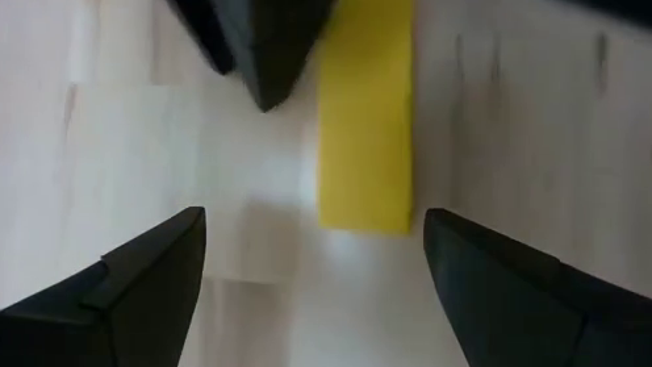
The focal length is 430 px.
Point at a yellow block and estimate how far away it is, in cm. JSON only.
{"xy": [367, 97], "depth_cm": 12.4}
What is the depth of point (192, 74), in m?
0.14
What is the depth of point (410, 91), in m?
0.12
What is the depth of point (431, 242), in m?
0.10
